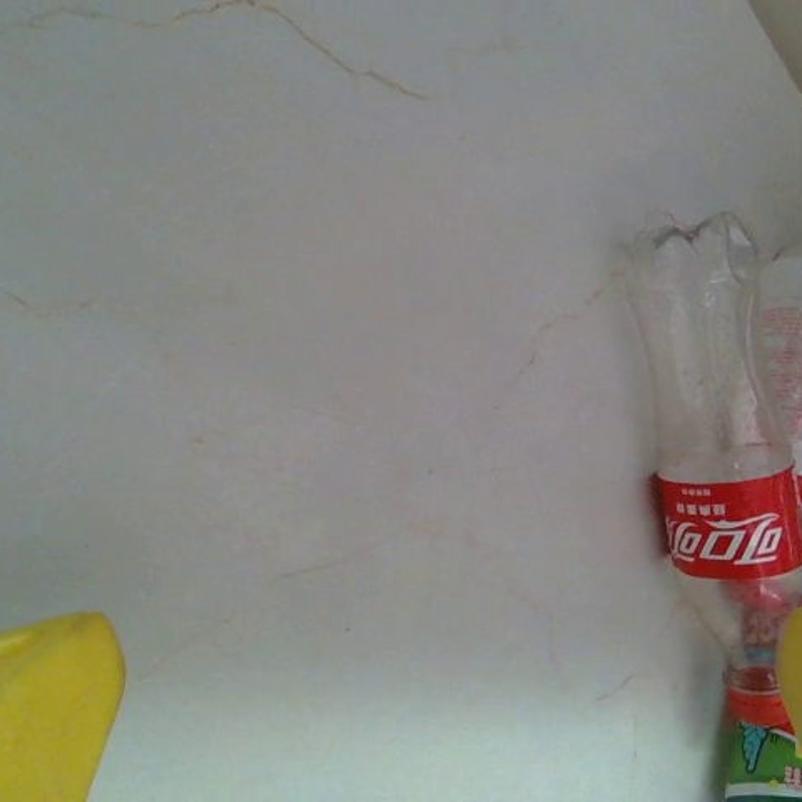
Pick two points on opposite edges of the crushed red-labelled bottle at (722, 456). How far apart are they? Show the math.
Actual size ~ 24.0 cm
Opposite edges: (686, 228), (765, 725)
Apparent size = sqrt((765 - 686)**2 + (725 - 228)**2) = 503 px
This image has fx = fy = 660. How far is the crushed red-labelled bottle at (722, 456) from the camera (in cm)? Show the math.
Distance from the camera = focal length * actual size / apparent size = 660 * 24.0 / 503 = 31.5 cm
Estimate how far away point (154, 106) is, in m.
0.168
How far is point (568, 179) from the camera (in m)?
0.297
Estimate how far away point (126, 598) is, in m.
0.154
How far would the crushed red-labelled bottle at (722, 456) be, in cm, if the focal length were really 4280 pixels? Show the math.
Distance from the camera = focal length * actual size / apparent size = 4280 * 24.0 / 503 = 204.2 cm
